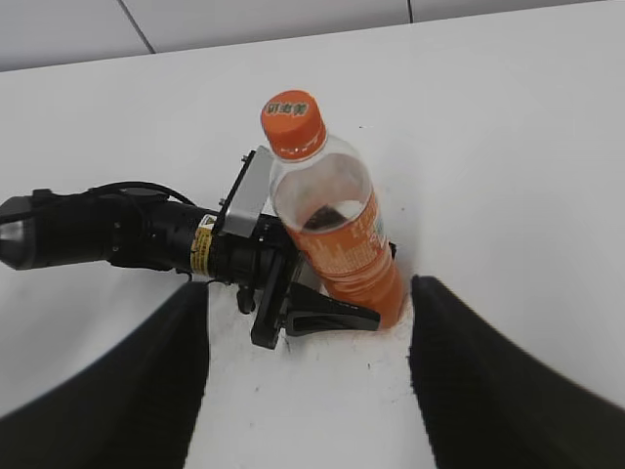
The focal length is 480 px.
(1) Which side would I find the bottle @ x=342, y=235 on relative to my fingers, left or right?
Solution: Right.
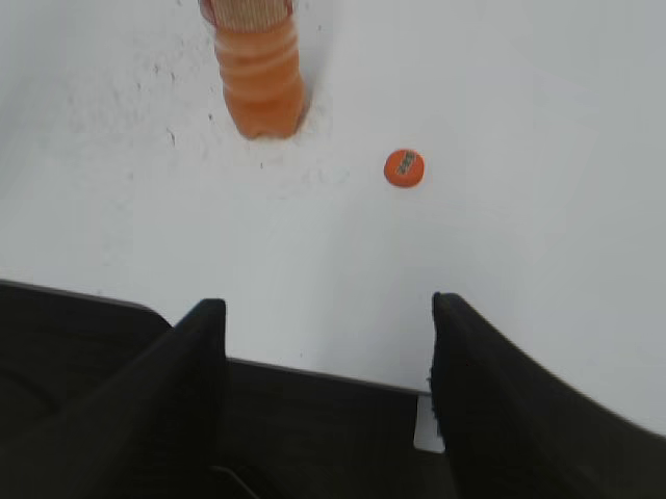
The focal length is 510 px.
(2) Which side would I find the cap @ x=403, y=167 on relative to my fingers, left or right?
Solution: Right.
